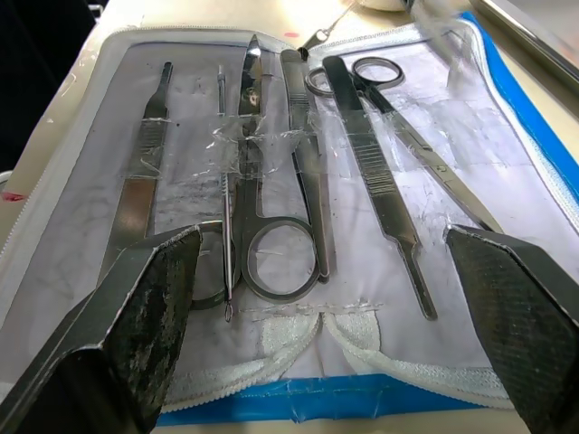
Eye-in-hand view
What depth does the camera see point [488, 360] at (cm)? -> Estimated at 7.6 centimeters.
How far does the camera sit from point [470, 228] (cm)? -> It's 9.7 centimeters away.
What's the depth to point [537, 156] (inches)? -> Roughly 4.5 inches.
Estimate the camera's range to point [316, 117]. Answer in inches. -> It's about 5.2 inches away.
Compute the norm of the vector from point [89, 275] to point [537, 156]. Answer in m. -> Approximately 0.140 meters.
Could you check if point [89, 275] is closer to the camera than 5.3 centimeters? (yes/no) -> No.
